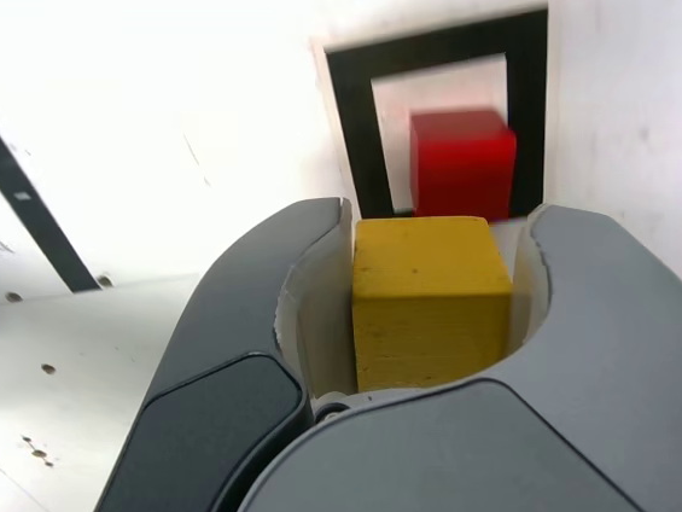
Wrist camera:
The spot at pixel <121, 274> lies at roughly 28.8 cm from the camera.
Relative to the camera, the spot at pixel <680, 140> sits at a depth of 22.7 cm.
Between the spot at pixel <3, 428> and the spot at pixel <625, 181>, the object deeper in the scene is the spot at pixel <3, 428>.
The difference in camera distance, the spot at pixel <56, 478> minus the spot at pixel <662, 242>, is 16.7 cm.
Looking through the camera, the spot at pixel <360, 120> is about 22.7 cm away.
The distance of the spot at pixel <680, 140> from the spot at pixel <625, 181> is about 3.0 cm.
Between the spot at pixel <56, 478> and the spot at pixel <662, 242>, the distance is 51.3 cm.
The distance from the spot at pixel <360, 120> to the spot at pixel <121, 274> is 17.3 cm.
